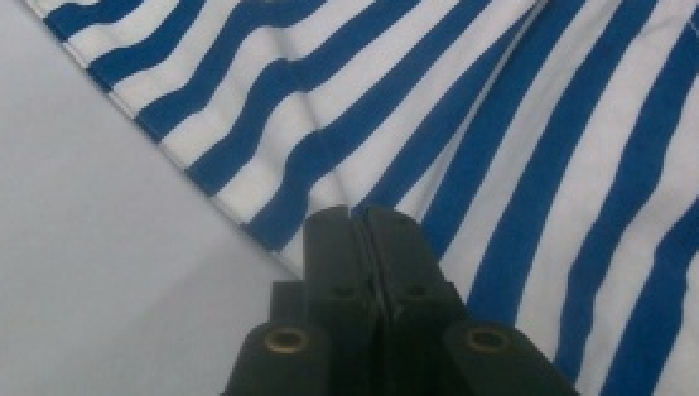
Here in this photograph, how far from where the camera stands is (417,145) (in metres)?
0.16

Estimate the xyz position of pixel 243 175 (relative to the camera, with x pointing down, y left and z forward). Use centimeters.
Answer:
(-0.6, 2.8, 14.5)

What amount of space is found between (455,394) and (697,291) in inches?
4.51

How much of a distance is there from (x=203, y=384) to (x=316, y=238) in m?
0.06

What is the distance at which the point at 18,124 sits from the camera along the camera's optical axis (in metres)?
0.15

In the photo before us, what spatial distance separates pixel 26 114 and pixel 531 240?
0.15 meters

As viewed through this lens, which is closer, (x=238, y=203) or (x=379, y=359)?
(x=379, y=359)

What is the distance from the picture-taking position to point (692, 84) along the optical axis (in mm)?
182

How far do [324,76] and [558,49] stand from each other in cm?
7.7

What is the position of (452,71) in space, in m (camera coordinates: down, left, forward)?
(-0.039, -0.032, 0.175)

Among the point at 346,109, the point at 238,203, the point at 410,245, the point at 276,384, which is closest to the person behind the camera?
the point at 276,384

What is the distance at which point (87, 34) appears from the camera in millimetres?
167

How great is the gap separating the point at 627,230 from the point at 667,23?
82mm

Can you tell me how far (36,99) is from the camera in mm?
157

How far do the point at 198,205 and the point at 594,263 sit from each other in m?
0.11

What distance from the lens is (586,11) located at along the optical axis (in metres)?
0.19

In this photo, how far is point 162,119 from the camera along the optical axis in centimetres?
15.2

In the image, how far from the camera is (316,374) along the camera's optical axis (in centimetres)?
6.4

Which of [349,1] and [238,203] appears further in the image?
[349,1]

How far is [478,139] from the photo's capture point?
16.5cm

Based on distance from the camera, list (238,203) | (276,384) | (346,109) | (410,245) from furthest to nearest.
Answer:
(346,109) → (238,203) → (410,245) → (276,384)

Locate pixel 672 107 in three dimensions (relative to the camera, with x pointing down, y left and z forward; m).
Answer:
(-0.028, -0.098, 0.177)

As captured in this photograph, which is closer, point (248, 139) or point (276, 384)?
point (276, 384)
